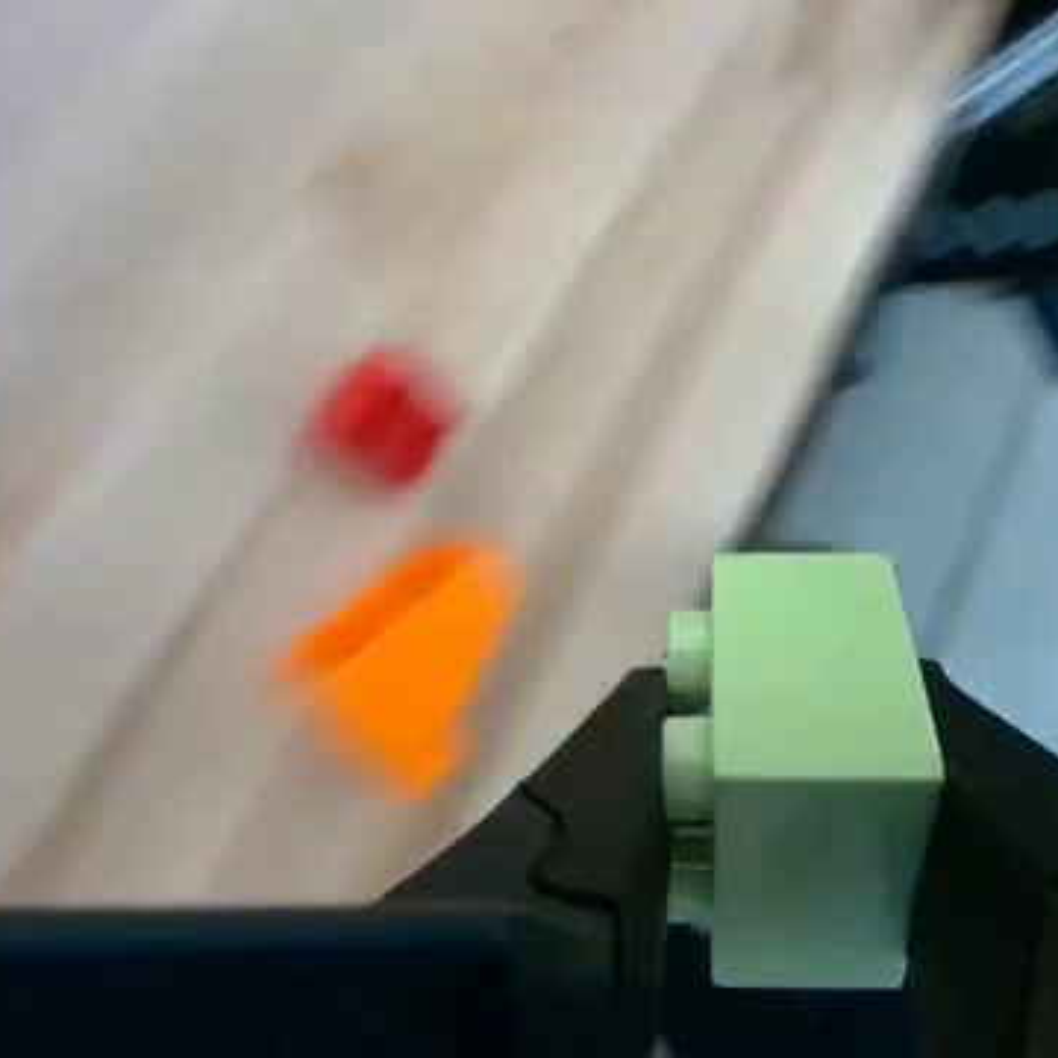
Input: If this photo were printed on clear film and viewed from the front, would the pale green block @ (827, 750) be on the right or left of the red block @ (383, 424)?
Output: right
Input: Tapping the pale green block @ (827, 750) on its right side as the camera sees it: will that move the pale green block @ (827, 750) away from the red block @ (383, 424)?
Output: no
